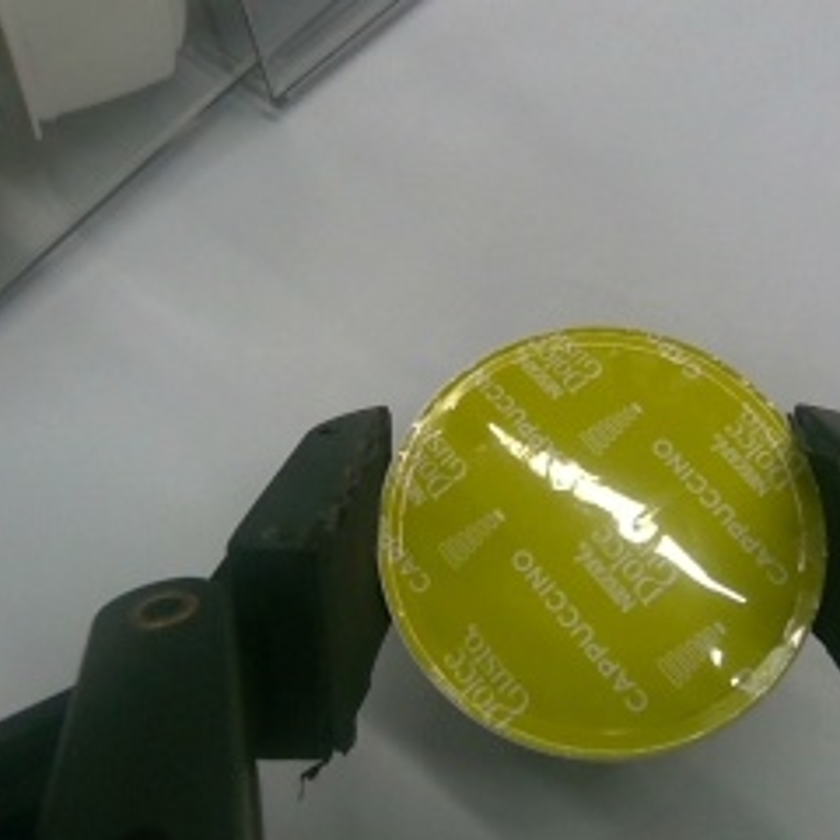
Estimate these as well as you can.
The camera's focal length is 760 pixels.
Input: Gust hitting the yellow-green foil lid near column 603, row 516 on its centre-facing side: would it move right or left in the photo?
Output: right
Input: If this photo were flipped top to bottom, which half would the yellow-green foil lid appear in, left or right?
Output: right
